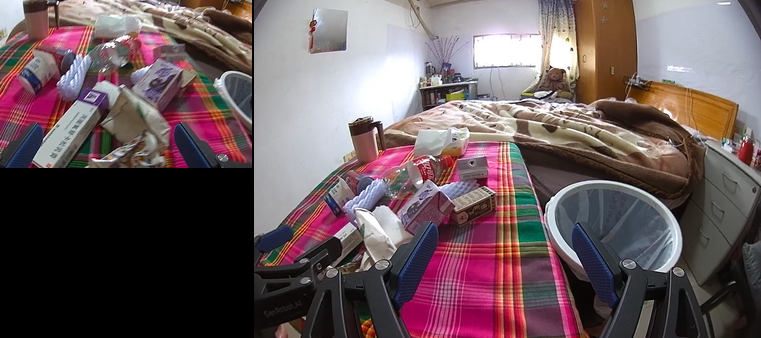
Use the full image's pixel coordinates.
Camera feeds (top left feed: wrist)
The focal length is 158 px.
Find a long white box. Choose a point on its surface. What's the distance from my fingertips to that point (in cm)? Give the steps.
Where the fingertips would meet: at (107, 119), depth: about 13.1 cm
Long white box: at (72, 132), depth: about 17.1 cm
Forward = object depth - fingertip depth = 17.1 - 13.1 = 4.0 cm
Right of the fingertips: about -4.1 cm
Down from the fingertips: about 2.7 cm
Distance = sqrt(forward^2 + right^2 + down^2) = sqrt(4.0^2 + (-4.1)^2 + 2.7^2) = 6.3 cm
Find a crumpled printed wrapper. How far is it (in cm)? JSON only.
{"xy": [125, 162], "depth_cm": 14.7}
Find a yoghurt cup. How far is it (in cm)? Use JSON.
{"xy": [39, 73], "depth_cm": 24.7}
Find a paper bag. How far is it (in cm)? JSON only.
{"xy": [136, 114], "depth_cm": 17.5}
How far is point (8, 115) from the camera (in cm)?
21.1
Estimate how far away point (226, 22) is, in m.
0.946
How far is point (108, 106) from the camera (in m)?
0.230
